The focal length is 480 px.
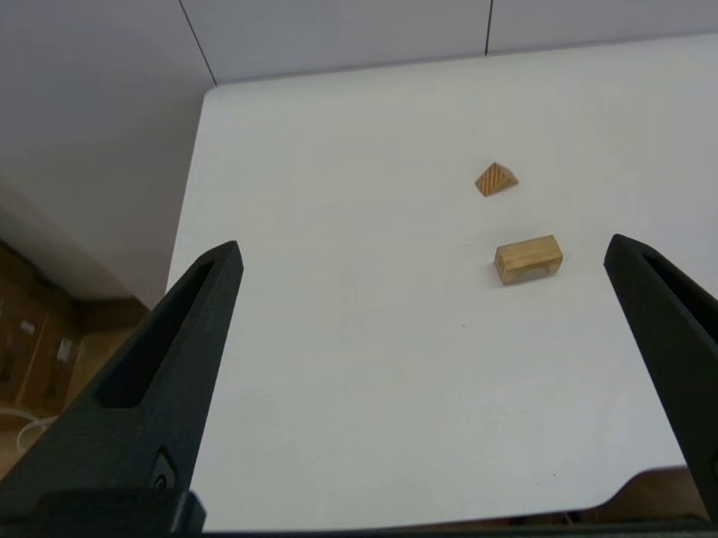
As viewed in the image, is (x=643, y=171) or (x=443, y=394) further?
(x=643, y=171)

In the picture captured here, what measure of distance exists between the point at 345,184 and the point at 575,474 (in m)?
0.392

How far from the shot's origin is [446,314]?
482 millimetres

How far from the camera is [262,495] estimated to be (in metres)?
0.414

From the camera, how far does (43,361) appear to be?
1.226 meters

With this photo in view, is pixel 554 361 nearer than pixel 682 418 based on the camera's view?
No

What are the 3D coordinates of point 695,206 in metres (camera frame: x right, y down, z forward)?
(0.377, -0.070, 0.512)

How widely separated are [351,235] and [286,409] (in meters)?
0.203

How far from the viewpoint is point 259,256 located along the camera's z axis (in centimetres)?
54.6

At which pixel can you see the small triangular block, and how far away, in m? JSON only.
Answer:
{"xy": [495, 180], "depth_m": 0.552}

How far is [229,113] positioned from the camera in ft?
2.240

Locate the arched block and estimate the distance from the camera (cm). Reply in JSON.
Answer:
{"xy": [528, 258], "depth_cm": 46.9}

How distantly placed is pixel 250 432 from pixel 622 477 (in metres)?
0.325

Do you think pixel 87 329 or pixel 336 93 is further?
pixel 87 329

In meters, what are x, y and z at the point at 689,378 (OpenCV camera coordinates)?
(0.062, 0.021, 0.085)

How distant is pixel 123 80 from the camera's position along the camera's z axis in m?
0.723

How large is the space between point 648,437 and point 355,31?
0.597 metres

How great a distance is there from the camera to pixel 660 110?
23.38 inches

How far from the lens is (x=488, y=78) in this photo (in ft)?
2.169
